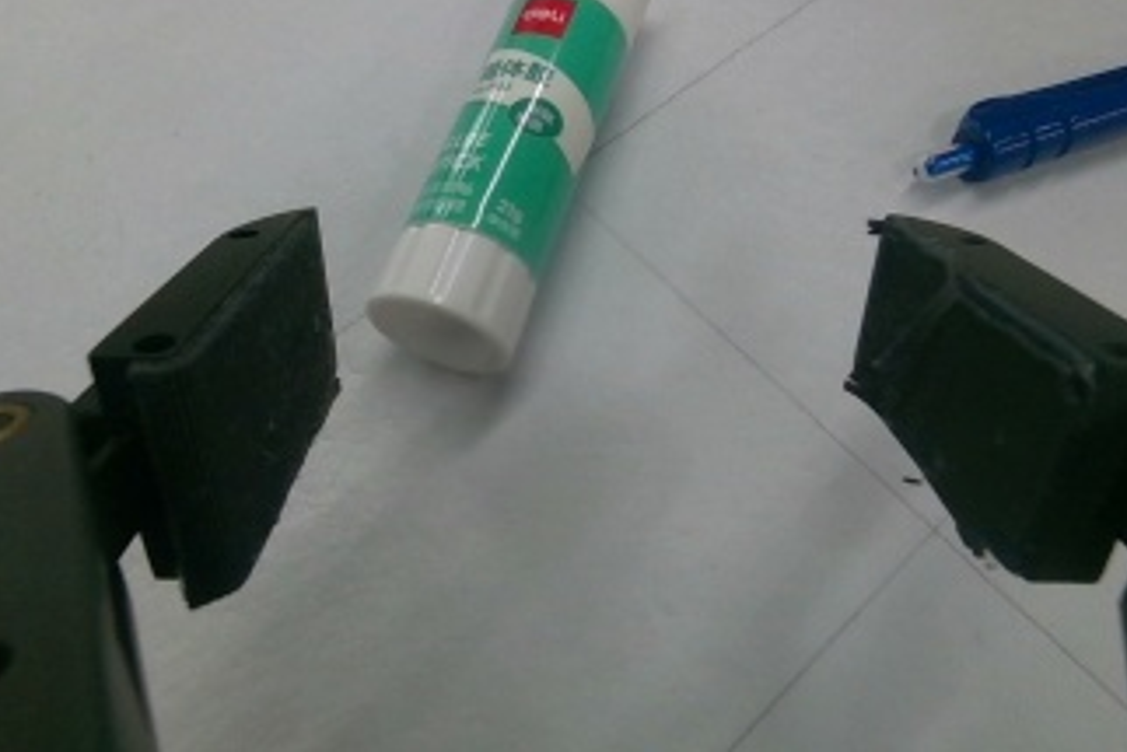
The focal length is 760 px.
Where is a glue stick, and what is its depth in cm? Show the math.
Pixel: (512, 152)
Edges: (459, 111), (586, 159)
Apparent size = sqrt((586 - 459)^2 + (159 - 111)^2) = 136 px
Physical size ≈ 2.4 cm
Depth = focal length * physical size / apparent size = 760 * 2.4 / 136 = 13.4 cm
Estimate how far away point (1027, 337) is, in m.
0.076
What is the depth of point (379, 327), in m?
0.127
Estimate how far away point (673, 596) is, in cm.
11.7
